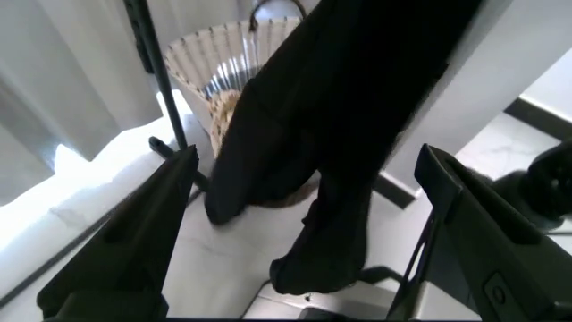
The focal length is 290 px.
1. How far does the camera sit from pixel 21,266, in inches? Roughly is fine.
30 in
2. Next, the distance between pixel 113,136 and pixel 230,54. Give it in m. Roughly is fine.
0.57 m
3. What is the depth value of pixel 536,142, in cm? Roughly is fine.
136 cm
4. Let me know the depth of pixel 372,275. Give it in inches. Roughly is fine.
25 in
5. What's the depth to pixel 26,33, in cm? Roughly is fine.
69 cm
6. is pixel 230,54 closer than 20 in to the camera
nope
